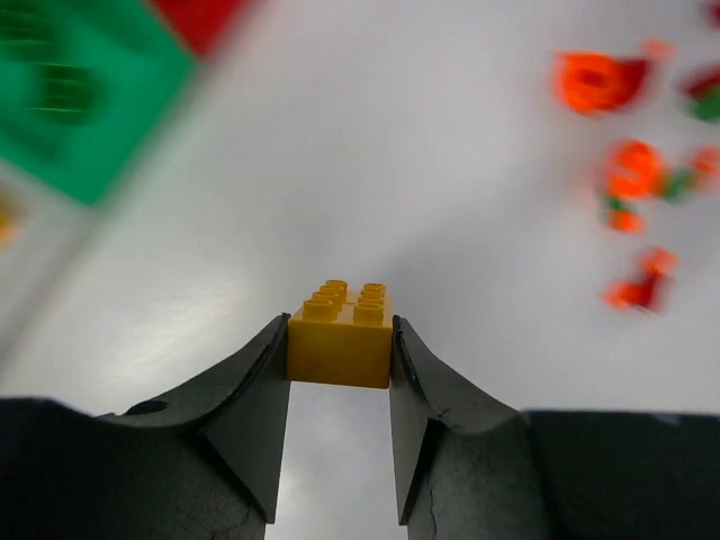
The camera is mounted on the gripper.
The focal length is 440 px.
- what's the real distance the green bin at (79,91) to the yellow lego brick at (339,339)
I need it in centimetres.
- The segment joining the green bin at (79,91) and the yellow lego brick at (339,339) has a length of 28.6 centimeters.
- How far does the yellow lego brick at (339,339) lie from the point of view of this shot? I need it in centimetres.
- From the lens, the yellow lego brick at (339,339) is about 12.9 centimeters away.
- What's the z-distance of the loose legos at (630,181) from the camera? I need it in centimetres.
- The range from the camera to the loose legos at (630,181) is 34.7 centimeters.
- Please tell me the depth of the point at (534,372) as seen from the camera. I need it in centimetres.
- The range from the camera to the point at (534,372) is 34.6 centimeters.
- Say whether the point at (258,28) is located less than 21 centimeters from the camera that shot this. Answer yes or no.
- no
